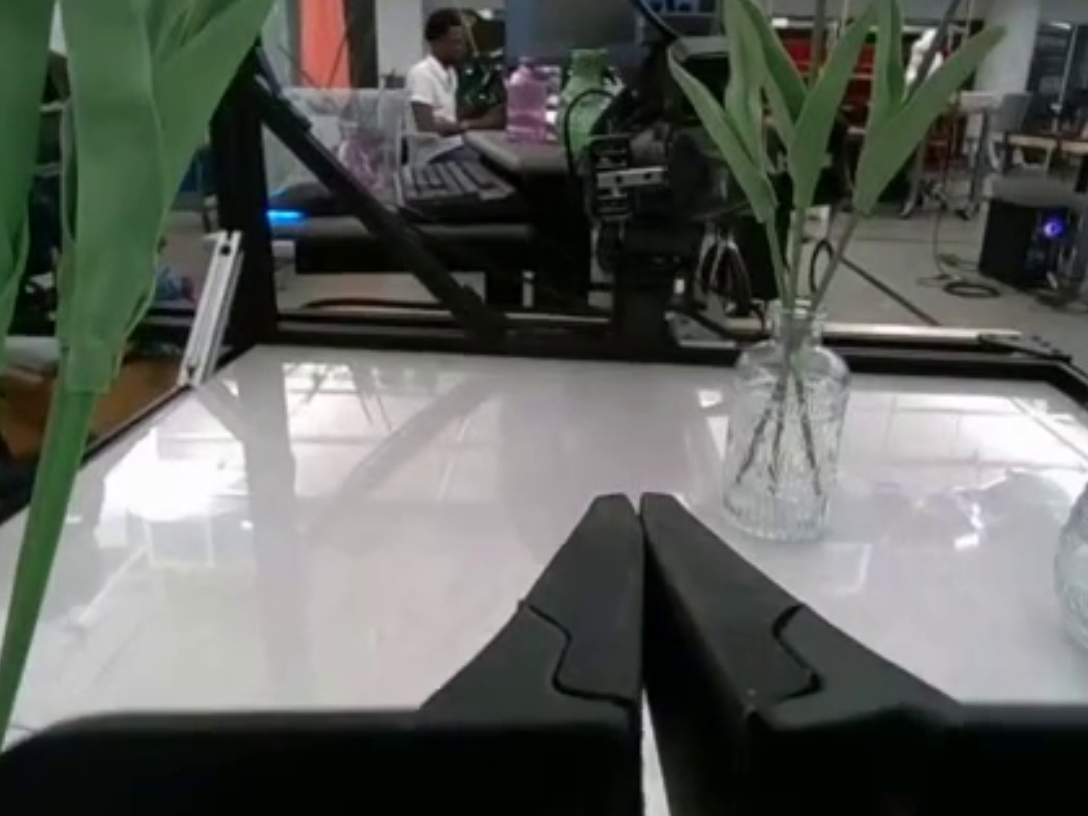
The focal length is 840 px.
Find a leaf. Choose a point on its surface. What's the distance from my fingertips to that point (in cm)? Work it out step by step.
Where the fingertips would meet: pixel (636, 537), depth ≈ 10.9 cm
Leaf: pixel (806, 156), depth ≈ 39.0 cm
Ahead = object depth − fingertip depth = 39.0 − 10.9 = 28.1 cm
Right of the fingertips ≈ 10.6 cm
Down from the fingertips ≈ -12.9 cm
Straight-line distance = √(ahead² + right² + down²) = √(28.1² + 10.6² + (-12.9)²) = 32.7 cm
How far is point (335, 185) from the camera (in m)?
0.802
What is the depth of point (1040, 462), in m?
0.603
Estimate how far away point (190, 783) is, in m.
0.036
